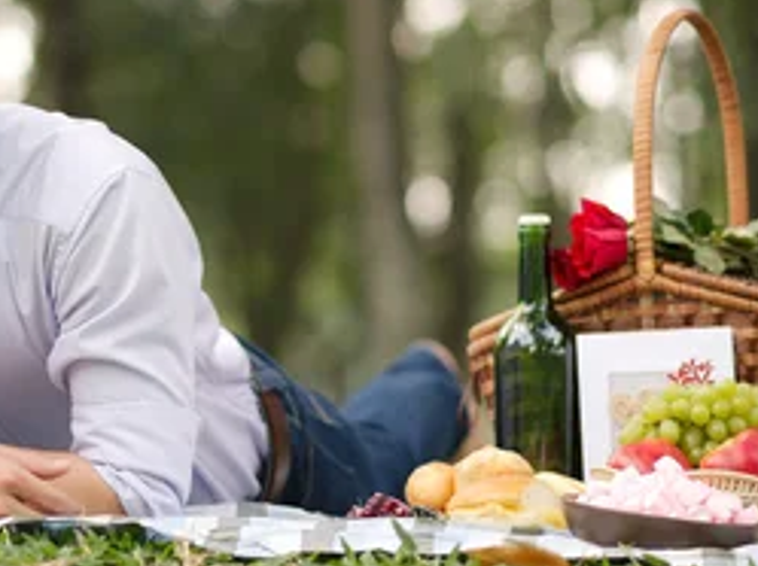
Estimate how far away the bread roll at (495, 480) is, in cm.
439.1
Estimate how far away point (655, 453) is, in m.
4.262
